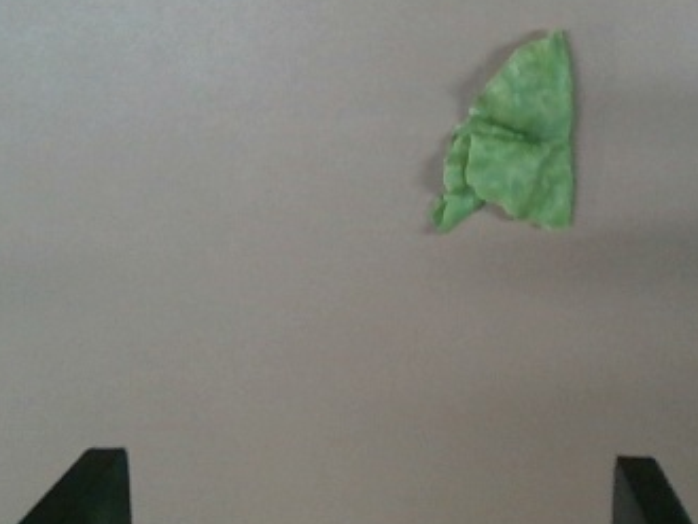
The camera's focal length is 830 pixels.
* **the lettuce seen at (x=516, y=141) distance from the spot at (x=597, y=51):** 2.9 in
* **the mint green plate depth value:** Not visible
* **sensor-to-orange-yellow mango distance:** Orange-yellow mango not found
